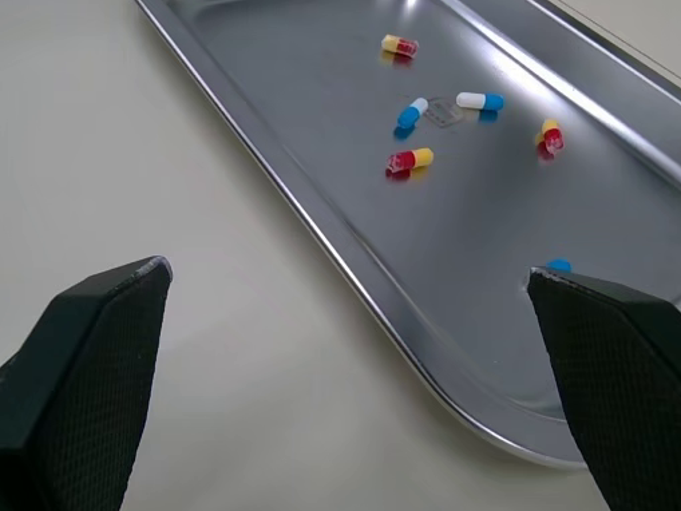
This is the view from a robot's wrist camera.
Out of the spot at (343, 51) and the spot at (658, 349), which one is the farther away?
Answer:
the spot at (343, 51)
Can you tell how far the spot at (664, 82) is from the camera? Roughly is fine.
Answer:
26 cm
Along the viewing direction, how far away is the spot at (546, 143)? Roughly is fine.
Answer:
25 cm
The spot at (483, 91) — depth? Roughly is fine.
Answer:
27 cm
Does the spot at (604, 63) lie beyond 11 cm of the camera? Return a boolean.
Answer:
true
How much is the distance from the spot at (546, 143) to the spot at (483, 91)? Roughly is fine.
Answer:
4 cm
